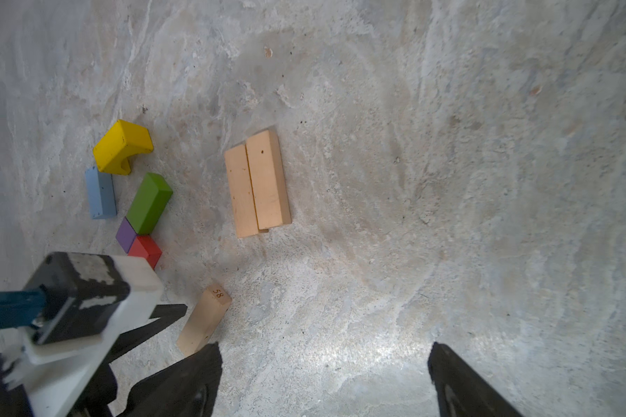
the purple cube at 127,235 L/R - Left
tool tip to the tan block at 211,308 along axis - 0.106m
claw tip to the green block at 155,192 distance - 0.251m
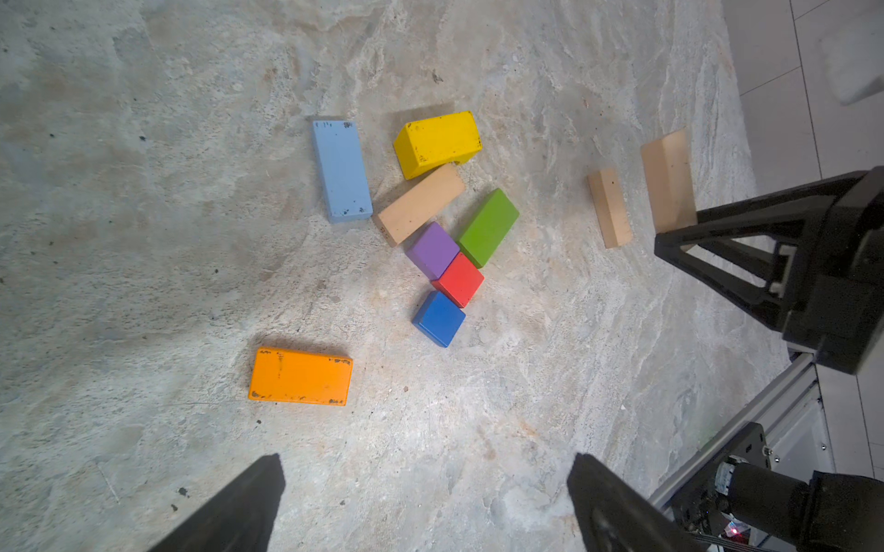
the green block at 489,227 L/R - Right
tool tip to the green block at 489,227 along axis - 0.188m
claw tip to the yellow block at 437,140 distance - 0.201m
